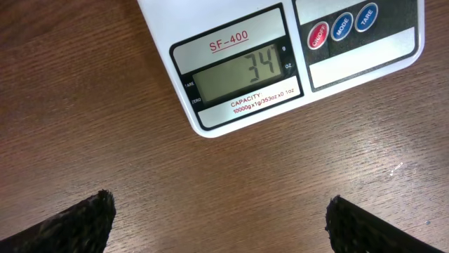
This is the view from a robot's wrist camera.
Need to know how long the red button is before moving on.
Answer:
Roughly 1.6 cm.
